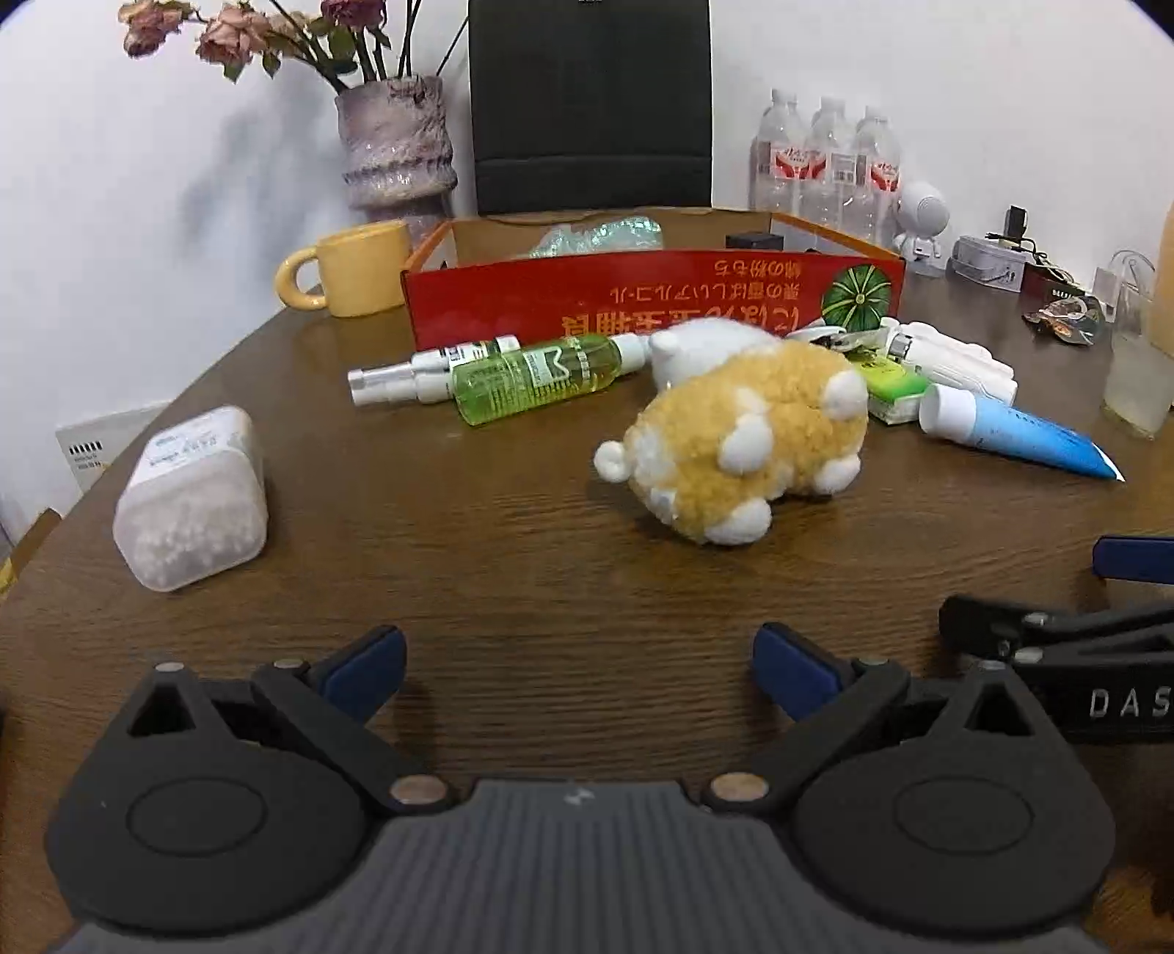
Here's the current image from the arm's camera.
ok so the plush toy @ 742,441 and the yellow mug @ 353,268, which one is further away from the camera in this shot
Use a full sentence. Out of the plush toy @ 742,441 and the yellow mug @ 353,268, the one further from the camera is the yellow mug.
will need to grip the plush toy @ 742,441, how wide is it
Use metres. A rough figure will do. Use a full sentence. Measured across, the plush toy @ 742,441 comes to 0.05 metres.
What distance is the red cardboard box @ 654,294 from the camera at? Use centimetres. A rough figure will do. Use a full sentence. The red cardboard box @ 654,294 has a depth from the camera of 31 centimetres.
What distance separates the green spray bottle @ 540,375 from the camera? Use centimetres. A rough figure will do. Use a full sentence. The camera sees the green spray bottle @ 540,375 at a depth of 27 centimetres.
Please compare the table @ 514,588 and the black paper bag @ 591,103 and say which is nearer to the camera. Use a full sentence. Of the table @ 514,588 and the black paper bag @ 591,103, the camera is closer to the table.
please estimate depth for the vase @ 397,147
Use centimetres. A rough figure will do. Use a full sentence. The camera is separated from the vase @ 397,147 by 47 centimetres.
